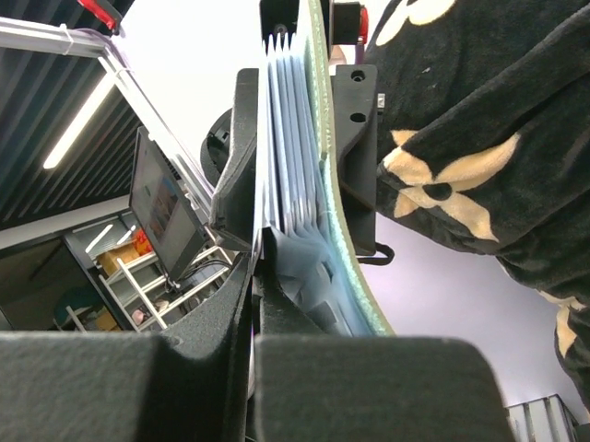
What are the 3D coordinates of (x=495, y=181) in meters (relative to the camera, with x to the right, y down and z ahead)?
(0.183, -0.036, 0.372)

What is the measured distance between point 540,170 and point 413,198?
147mm

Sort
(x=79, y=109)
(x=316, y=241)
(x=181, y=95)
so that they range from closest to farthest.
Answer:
(x=316, y=241) < (x=181, y=95) < (x=79, y=109)

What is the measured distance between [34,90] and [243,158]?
122.72 inches

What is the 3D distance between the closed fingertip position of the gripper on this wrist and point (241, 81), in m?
0.115

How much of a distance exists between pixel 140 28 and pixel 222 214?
0.706 metres

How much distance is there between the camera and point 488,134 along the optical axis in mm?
352

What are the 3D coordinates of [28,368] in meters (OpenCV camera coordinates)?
(-0.022, 0.012, 0.031)

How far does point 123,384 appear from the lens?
3.1 cm

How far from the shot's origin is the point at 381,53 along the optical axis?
42.4 cm

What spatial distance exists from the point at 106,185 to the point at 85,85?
175.5 cm

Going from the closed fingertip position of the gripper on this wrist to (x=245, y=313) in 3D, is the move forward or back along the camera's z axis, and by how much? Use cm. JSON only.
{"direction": "back", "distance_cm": 5.5}

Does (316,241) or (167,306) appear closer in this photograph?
(316,241)

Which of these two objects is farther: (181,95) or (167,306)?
(167,306)

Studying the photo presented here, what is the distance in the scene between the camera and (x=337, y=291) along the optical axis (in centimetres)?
12.9

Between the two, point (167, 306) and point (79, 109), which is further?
point (167, 306)

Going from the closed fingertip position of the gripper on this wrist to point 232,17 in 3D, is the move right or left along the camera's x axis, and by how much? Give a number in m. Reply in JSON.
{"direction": "left", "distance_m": 0.083}

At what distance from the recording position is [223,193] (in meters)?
0.142

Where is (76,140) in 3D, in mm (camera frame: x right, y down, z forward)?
(-1939, -714, 3381)

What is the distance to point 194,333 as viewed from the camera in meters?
0.079

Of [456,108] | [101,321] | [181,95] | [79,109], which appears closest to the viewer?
[456,108]

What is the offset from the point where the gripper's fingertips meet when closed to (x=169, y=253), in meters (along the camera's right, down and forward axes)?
(-0.225, 0.044, 0.593)

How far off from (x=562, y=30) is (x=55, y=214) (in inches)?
189.48

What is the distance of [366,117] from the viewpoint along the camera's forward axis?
7.58 inches

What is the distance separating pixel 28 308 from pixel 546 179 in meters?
4.896

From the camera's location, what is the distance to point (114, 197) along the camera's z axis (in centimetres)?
471.8

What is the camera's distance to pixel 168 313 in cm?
422.0
